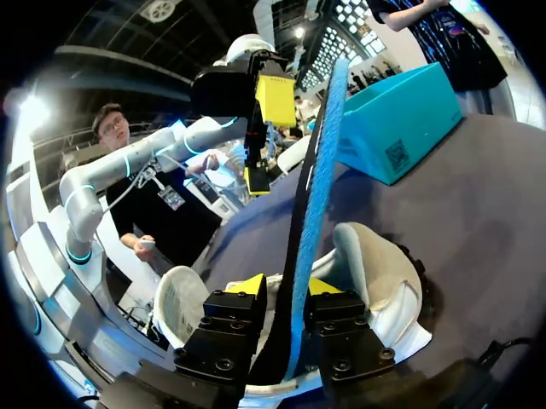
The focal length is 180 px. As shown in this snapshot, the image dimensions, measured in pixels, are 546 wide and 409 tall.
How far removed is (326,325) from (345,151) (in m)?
0.388

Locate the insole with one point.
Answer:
(321, 169)

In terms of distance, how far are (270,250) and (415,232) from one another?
0.952 feet

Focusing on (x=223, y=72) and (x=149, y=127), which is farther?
(x=149, y=127)

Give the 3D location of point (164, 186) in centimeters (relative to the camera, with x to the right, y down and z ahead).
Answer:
(-59.9, -11.6, 73.9)

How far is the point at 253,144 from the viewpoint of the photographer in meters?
0.213

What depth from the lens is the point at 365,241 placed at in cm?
9.0

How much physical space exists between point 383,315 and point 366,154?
277mm

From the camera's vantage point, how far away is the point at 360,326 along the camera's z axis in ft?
0.206

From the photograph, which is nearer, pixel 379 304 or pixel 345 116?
pixel 379 304

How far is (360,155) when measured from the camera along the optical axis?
31.4cm

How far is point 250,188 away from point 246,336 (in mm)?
143

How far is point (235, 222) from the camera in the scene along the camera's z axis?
0.801m

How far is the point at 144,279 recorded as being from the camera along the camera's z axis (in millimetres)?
2128

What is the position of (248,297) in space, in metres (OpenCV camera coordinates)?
(-0.019, 0.045, 0.083)

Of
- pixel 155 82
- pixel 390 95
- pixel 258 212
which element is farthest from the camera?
pixel 155 82

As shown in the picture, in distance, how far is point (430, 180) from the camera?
20.9 centimetres

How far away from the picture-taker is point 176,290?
3.53 inches
